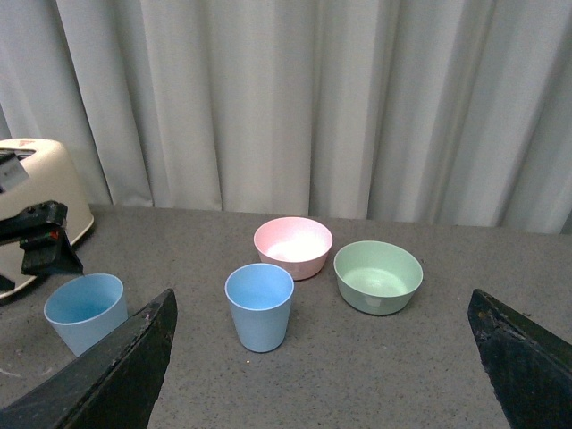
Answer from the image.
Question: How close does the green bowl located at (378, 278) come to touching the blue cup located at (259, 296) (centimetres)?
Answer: About 7.4 centimetres

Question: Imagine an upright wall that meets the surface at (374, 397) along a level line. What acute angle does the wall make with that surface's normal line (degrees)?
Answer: About 0°

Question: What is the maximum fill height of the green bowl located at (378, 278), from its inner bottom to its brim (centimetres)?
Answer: About 4.6 centimetres

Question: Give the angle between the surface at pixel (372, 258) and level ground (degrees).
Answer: About 70°

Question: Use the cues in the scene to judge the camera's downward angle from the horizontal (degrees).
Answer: About 30°

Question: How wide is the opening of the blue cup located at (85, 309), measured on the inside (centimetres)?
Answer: About 7.2 centimetres

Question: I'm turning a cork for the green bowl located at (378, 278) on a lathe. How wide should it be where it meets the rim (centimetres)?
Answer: About 11.4 centimetres

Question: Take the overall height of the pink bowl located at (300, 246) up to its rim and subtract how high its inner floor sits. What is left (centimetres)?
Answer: About 4.4 centimetres

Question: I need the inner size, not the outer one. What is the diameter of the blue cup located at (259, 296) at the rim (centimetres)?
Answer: About 7.2 centimetres

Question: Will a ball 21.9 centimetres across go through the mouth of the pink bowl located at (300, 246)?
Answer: No

